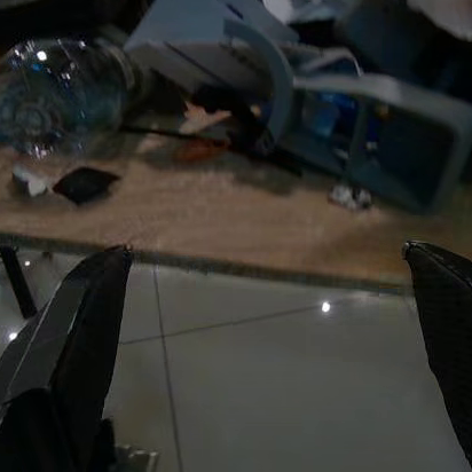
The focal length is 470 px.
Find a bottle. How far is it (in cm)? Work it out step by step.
Location: (55, 94)
Edges: (38, 39), (75, 144)
Apparent span = √((75 − 38)² + (144 − 39)²) = 111 px
Actual span ≈ 5.4 cm
Distance from the camera = focal length × actual span / apparent span = 470 × 5.4 / 111 = 22.9 cm
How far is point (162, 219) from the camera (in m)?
0.198
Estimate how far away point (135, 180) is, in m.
0.221
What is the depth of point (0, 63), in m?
0.217
